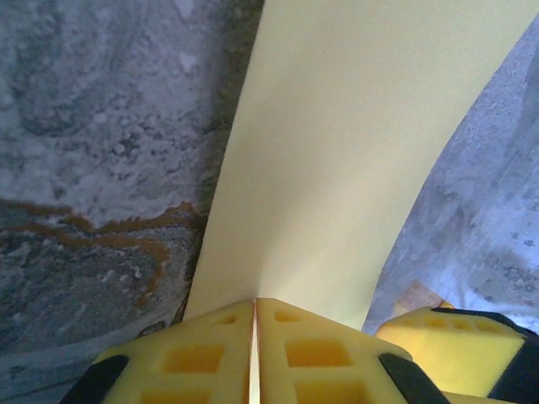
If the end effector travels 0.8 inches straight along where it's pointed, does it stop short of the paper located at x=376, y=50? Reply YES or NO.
NO
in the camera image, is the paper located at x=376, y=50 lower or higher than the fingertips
higher
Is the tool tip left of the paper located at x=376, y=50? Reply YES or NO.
YES
